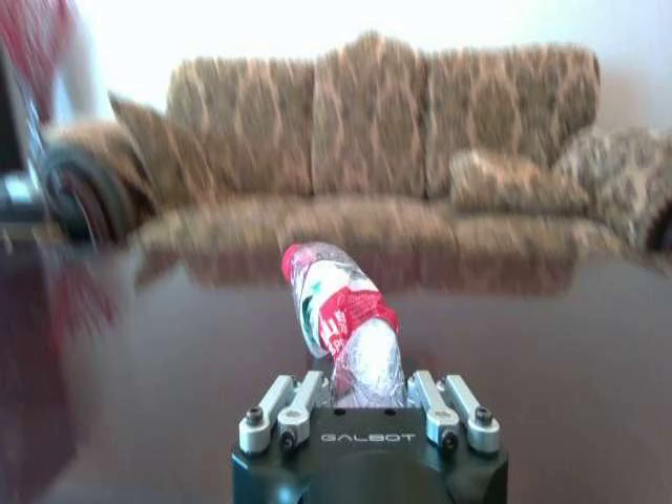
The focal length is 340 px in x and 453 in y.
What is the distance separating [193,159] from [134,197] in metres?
0.279

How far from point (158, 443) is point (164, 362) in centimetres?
11.0

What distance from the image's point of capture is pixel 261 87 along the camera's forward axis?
163.2cm

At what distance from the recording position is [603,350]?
365 mm

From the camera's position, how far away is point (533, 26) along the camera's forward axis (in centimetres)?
171.6

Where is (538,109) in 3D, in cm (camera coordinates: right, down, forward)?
(87.7, -48.9, 148.7)

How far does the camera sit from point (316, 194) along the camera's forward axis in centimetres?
162.3

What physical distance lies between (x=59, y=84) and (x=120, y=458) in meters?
2.495

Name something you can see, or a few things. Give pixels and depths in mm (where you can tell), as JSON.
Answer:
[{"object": "clear plastic bottle", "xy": [341, 316]}, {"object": "sofa", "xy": [378, 126], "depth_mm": 1578}]

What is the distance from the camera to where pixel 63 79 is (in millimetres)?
2013

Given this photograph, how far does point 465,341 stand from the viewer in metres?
0.386

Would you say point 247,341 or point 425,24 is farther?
point 425,24

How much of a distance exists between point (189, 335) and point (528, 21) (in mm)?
1991

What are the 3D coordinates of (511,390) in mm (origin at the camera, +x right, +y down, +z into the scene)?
(157, 90, 308)

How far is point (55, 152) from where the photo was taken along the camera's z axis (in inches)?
44.80

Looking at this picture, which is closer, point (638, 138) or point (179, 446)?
point (179, 446)

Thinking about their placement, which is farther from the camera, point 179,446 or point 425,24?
point 425,24

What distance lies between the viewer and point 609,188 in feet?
3.696
